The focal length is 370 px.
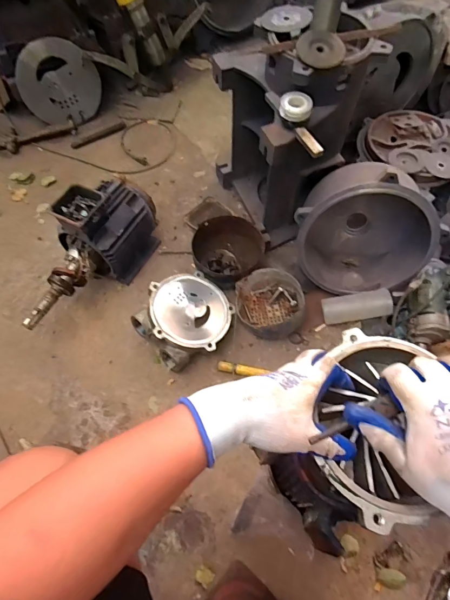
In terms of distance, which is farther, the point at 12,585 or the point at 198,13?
the point at 198,13

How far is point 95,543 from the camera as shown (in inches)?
11.23

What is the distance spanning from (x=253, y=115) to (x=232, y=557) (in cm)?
103.7

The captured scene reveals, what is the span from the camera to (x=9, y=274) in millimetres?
1044

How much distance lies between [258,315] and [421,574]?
24.30 inches

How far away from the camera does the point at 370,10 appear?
3.762 ft

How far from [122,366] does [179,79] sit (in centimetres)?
122.9

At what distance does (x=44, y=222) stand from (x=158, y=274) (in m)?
0.409

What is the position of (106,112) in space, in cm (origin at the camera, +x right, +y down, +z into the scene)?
(-44.5, -70.7, 141.0)

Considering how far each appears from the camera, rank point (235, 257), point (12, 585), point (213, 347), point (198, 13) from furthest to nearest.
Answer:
point (198, 13)
point (235, 257)
point (213, 347)
point (12, 585)

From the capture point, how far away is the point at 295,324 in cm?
86.5

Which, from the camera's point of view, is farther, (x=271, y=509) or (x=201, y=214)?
(x=201, y=214)

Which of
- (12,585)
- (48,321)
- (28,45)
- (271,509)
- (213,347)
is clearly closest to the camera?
(12,585)

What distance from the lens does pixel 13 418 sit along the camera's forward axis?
85.7 cm

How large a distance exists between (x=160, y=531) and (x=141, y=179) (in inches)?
39.09

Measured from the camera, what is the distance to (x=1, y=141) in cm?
128.5

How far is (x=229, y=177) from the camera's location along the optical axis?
1.194m

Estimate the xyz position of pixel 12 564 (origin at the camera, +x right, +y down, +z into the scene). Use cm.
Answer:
(-14.4, 18.0, 25.4)

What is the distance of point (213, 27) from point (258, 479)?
1726mm

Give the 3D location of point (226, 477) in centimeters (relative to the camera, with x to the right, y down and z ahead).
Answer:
(0.4, 37.7, 79.7)

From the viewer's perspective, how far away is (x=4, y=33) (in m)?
1.207

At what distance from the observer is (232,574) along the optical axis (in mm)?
712

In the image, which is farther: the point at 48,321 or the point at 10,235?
the point at 10,235
